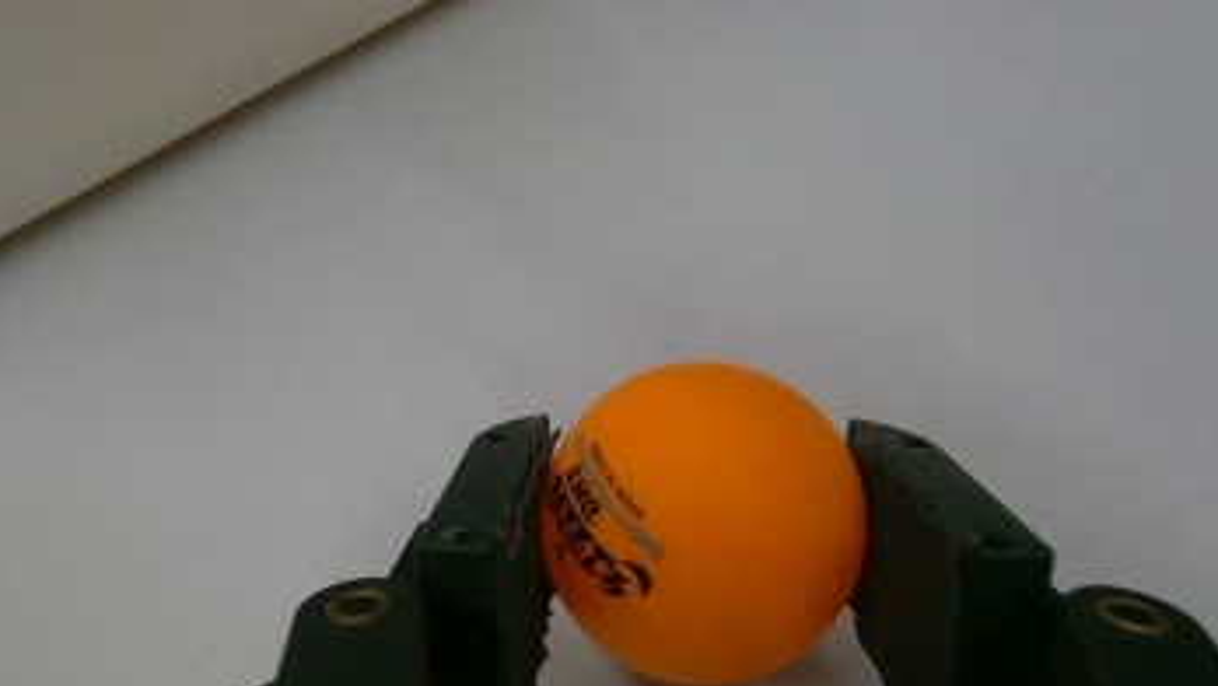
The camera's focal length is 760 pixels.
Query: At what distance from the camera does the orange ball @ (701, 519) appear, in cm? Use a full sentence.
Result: From the viewpoint of this photo, the orange ball @ (701, 519) is 6.7 cm away.
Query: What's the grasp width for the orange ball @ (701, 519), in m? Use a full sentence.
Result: To grasp the orange ball @ (701, 519), the gripper must open about 0.031 m.
